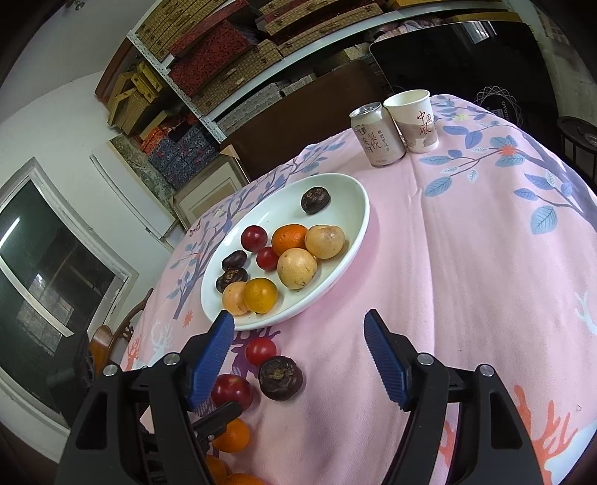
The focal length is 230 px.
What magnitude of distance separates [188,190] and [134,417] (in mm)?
1490

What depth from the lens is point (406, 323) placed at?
0.159 metres

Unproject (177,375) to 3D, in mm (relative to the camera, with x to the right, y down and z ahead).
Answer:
(-44, 44, 66)

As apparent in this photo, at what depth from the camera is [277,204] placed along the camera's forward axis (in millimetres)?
388

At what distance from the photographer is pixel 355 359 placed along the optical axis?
0.542 feet

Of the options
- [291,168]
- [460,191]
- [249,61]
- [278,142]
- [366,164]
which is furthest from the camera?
[278,142]

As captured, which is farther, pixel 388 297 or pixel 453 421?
pixel 388 297

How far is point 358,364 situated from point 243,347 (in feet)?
0.451

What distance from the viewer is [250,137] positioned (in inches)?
43.04

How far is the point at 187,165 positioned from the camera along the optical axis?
135.3 centimetres

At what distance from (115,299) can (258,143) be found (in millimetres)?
1275

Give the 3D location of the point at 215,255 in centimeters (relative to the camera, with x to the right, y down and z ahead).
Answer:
(-14.0, 0.1, 36.3)

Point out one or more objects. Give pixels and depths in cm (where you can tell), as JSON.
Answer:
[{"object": "drink can", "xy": [378, 135], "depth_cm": 28.4}, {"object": "paper cup", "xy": [414, 120], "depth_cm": 24.5}, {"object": "white plate", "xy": [358, 209]}, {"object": "small red fruit", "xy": [260, 351], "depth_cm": 19.5}, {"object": "dark red plum", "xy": [231, 390], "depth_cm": 16.7}, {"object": "dark fruit", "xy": [281, 378], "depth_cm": 16.9}]

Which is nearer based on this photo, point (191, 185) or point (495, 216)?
point (495, 216)

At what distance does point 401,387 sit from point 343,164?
0.394 meters

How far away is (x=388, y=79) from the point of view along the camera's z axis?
70.0 centimetres

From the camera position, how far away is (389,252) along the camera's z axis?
21.6 cm

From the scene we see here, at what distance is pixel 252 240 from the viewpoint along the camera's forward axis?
0.326 meters
